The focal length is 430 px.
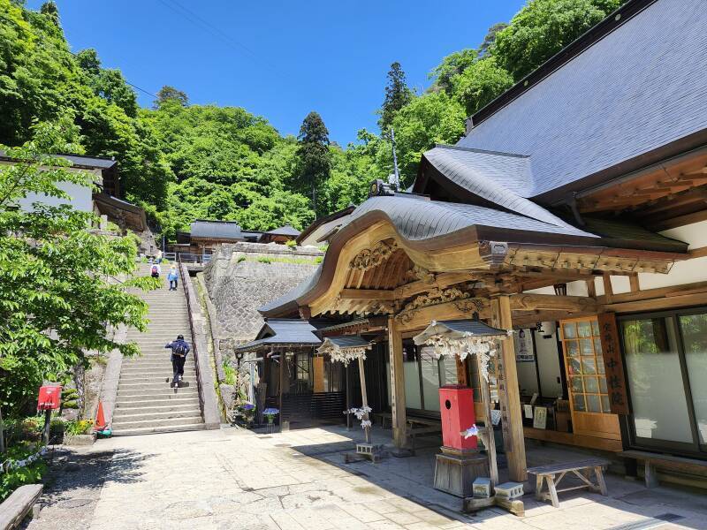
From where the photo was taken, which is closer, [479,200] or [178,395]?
[479,200]

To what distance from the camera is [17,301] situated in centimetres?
655

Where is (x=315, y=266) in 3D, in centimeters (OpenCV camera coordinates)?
(-229, 8, 2577)

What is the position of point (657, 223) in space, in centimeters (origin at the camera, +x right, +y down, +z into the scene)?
(457, -63, 650)

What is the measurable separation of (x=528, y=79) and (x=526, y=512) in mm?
11429

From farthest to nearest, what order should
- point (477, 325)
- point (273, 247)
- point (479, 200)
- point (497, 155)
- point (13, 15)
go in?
point (13, 15)
point (273, 247)
point (497, 155)
point (479, 200)
point (477, 325)

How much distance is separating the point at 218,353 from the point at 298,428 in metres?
5.64

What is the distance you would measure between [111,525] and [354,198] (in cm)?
4112

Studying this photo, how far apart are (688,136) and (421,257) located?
3.19 metres

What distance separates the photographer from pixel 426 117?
106 feet

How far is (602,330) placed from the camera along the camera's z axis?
7.21m

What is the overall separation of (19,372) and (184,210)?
4097cm

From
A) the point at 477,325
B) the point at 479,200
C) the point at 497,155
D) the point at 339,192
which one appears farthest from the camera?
the point at 339,192

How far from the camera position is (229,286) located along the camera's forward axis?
74.2ft

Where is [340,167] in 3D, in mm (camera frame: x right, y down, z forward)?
(-1468, -11188, 49562)

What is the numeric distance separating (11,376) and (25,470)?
187 centimetres

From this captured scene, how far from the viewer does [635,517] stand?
5105 millimetres

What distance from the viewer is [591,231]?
573cm

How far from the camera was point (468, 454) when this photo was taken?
613cm

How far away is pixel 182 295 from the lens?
23.1 metres

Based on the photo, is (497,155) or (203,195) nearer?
(497,155)

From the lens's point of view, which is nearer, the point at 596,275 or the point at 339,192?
the point at 596,275

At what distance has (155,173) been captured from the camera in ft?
127
